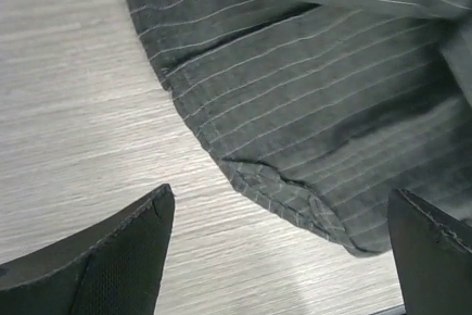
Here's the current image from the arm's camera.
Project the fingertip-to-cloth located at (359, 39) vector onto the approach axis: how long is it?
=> 0.09 meters.
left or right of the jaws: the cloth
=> Right.
